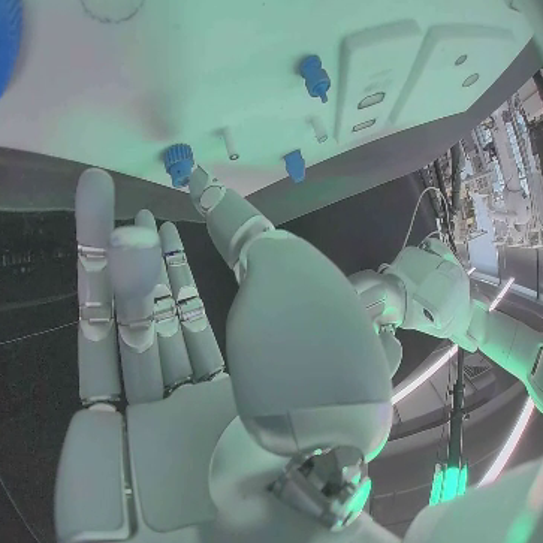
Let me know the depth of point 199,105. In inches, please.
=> 3.8
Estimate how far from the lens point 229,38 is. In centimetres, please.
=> 6.5
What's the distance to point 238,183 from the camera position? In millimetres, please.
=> 239
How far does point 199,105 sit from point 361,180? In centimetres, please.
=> 43.2
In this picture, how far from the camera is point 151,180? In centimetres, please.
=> 15.0
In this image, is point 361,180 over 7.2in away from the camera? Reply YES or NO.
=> YES
